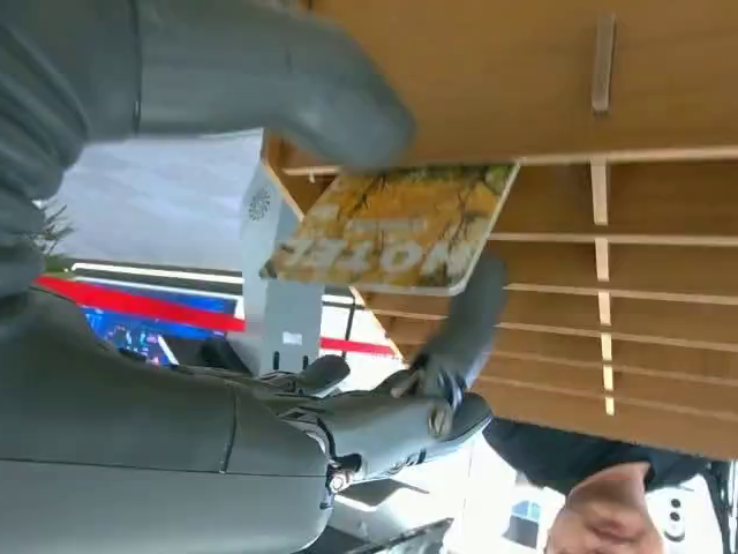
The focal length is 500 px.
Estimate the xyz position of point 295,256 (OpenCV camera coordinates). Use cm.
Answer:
(-1.8, -0.5, 12.4)

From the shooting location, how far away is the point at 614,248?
0.505ft

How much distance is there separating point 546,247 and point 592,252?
15mm

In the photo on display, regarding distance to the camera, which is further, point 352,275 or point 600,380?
point 600,380

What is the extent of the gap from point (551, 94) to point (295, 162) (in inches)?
3.17

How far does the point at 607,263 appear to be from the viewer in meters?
0.145

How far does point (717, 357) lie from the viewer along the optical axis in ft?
0.557

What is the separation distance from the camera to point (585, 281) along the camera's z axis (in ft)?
0.503

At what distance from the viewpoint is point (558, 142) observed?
119mm

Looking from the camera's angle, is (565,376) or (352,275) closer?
(352,275)

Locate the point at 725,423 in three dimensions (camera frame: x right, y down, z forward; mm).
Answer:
(149, 61, 202)

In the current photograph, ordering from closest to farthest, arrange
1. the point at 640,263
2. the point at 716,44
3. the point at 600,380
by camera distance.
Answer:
the point at 716,44
the point at 640,263
the point at 600,380

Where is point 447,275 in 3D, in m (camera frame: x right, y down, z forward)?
(0.016, 0.000, 0.101)

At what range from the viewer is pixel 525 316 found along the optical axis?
18.4 centimetres

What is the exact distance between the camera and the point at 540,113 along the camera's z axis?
12.3 centimetres

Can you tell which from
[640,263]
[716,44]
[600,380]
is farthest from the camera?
[600,380]

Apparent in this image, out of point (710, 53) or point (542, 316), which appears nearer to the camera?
point (710, 53)

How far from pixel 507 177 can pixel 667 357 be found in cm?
10.6

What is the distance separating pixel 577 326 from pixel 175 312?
1.395 meters

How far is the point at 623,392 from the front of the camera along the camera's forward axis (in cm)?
20.2

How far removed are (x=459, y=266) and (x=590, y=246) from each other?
0.251 feet

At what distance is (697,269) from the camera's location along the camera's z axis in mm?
140
